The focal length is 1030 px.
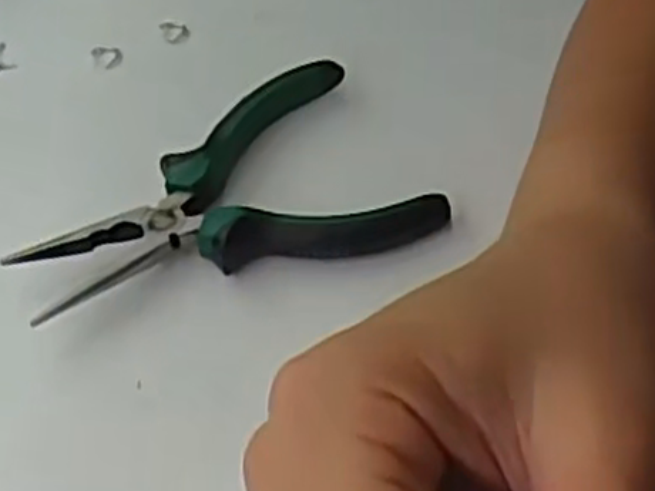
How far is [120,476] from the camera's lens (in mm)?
340

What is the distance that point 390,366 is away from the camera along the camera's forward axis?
164 millimetres

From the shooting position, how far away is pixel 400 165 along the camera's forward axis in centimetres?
44.7

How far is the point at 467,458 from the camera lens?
0.541ft

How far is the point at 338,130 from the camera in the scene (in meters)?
0.441

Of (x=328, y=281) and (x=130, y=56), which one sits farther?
(x=130, y=56)

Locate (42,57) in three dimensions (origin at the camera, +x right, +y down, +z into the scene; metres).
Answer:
(-0.128, -0.085, 0.471)

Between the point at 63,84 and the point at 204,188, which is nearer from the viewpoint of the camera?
the point at 204,188

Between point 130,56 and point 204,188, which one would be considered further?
point 130,56

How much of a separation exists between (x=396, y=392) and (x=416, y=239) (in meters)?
0.231

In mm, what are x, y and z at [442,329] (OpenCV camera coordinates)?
(19, 14, 171)

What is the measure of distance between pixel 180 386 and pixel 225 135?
4.13 inches

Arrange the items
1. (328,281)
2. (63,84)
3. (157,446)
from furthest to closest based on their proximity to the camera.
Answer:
1. (63,84)
2. (328,281)
3. (157,446)

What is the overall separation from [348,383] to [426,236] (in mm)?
234

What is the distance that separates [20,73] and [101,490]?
0.213 meters

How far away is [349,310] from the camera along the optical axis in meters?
0.384

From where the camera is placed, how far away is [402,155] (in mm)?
449

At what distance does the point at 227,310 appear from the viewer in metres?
0.381

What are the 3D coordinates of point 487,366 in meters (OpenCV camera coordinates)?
(0.026, 0.020, 0.168)

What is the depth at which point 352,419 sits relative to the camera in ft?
0.522

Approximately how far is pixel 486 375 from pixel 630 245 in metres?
0.054

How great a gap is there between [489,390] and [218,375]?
209 mm

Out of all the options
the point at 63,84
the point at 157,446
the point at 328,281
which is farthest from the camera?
the point at 63,84
